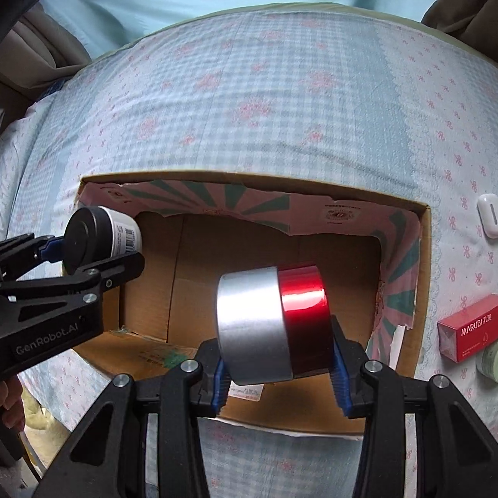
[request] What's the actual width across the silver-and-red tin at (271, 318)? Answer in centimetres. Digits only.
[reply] 4.2
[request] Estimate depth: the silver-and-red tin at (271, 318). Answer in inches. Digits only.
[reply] 3.3
